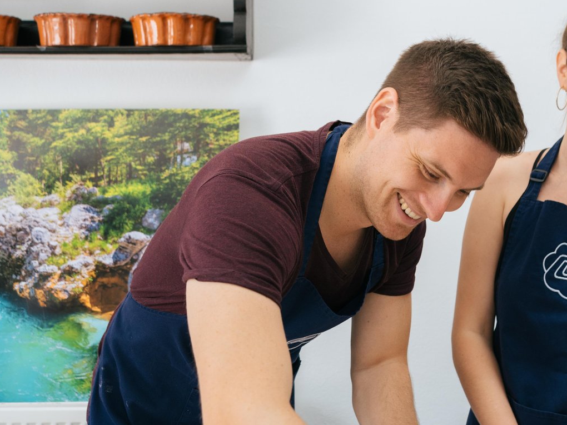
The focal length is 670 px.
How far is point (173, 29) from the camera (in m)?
1.76
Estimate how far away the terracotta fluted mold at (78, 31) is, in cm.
176.6
